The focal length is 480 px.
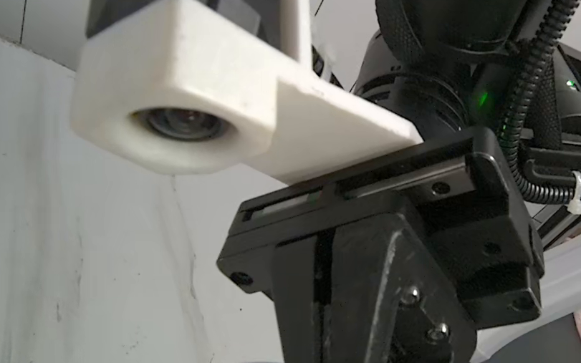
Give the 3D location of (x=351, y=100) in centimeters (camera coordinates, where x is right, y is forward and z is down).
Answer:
(1.7, 12.8, -2.0)

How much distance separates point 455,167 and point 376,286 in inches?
1.59

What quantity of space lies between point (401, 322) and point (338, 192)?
0.044 m

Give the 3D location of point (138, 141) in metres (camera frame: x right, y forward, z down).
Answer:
(-0.029, 0.112, -0.008)

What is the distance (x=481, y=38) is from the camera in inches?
6.83

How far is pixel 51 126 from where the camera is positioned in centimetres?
59.0

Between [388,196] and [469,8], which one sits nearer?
[388,196]

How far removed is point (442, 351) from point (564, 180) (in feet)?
0.354

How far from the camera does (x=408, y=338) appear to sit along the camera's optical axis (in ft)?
0.481

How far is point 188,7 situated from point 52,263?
0.457 metres

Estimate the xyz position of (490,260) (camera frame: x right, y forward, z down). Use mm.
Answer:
(66, 150, 25)

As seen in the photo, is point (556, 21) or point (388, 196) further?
point (556, 21)

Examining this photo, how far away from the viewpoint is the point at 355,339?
124mm

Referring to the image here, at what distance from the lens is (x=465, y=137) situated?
0.450ft

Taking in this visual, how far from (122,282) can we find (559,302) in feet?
1.330

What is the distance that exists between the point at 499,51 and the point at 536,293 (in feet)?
0.293

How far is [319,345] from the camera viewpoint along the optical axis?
13.5 cm

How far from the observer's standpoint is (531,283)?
14.8 centimetres

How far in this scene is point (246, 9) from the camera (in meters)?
0.108

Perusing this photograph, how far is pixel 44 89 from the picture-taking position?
2.022 ft
